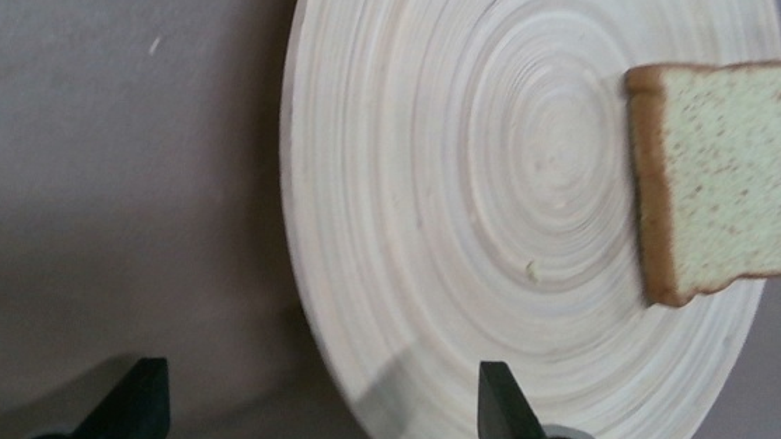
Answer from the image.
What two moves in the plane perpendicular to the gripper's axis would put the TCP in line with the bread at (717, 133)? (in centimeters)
Right 18.4 centimeters; up 7.0 centimeters.
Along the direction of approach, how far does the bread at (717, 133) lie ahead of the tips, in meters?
0.103 meters.
